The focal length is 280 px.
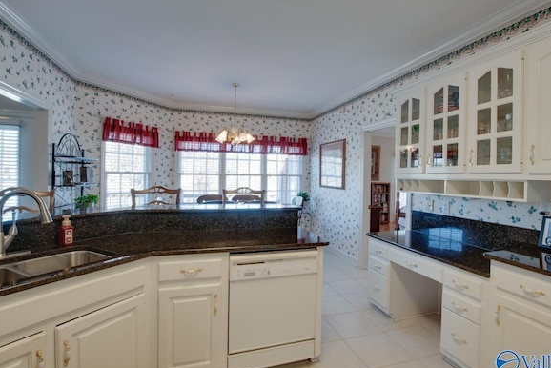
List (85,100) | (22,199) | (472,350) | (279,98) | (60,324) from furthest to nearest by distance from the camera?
(279,98)
(85,100)
(22,199)
(472,350)
(60,324)

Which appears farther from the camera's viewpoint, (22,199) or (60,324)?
(22,199)

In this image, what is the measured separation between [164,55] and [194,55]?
344 millimetres

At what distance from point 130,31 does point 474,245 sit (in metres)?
3.68

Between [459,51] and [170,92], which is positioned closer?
[459,51]

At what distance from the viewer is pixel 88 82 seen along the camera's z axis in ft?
12.8

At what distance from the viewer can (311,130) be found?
587 centimetres

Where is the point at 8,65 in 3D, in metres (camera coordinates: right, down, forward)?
(-2.32, -1.03, 2.50)

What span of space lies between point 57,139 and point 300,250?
3.25 meters

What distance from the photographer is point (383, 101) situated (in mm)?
3634

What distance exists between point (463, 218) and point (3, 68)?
14.0 feet

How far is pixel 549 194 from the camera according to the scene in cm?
194

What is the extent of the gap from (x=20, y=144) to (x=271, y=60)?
3.07 metres

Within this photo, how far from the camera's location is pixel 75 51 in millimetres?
3147

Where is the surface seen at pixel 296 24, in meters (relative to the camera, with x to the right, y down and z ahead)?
(0.19, -1.38, 2.40)

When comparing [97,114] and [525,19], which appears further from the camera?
[97,114]

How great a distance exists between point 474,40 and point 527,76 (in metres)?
0.89

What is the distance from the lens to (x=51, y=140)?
3250mm

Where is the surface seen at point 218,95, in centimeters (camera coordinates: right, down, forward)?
(-93, -146, 467)

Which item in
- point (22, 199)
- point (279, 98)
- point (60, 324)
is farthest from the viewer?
point (279, 98)

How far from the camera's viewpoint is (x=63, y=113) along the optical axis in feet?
11.6

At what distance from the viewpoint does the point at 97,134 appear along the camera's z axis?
410 centimetres

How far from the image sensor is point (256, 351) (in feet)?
6.45
